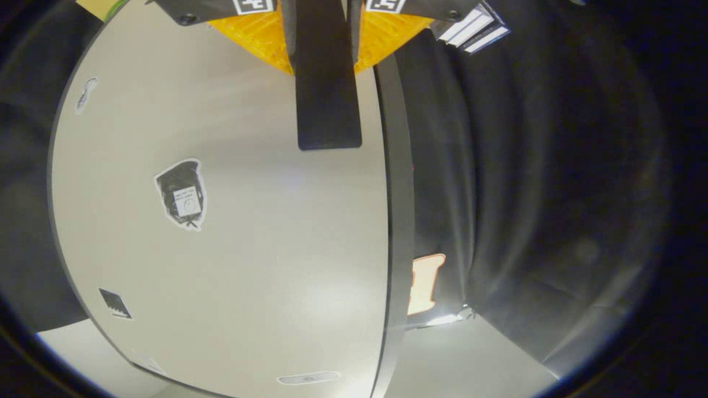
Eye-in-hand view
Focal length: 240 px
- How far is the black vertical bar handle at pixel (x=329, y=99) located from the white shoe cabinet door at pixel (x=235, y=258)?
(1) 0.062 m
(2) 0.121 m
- (2) 0.121 m
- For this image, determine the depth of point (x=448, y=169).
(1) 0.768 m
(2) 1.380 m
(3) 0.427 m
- (1) 0.768 m
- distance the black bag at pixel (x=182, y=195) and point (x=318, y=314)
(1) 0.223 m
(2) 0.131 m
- (2) 0.131 m
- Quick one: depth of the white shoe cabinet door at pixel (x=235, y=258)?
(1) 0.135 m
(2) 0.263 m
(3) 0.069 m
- (1) 0.135 m
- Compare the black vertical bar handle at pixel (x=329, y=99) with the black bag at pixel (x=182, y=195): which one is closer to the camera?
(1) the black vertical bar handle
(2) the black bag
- (1) the black vertical bar handle
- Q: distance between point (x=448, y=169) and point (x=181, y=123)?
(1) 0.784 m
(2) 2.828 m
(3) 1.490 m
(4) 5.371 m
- (1) 0.784 m
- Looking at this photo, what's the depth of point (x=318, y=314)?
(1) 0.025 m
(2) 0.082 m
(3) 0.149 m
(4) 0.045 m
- (3) 0.149 m
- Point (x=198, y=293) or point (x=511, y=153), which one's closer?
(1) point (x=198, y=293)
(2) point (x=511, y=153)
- (1) point (x=198, y=293)
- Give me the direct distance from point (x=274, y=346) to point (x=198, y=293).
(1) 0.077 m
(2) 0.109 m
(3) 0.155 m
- (1) 0.077 m
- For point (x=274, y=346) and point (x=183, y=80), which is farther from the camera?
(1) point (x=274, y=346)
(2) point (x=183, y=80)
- (1) point (x=274, y=346)
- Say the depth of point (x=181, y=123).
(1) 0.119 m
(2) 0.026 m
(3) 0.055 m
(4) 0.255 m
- (1) 0.119 m
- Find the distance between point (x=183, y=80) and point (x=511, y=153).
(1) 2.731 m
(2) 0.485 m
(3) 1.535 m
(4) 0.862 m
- (4) 0.862 m
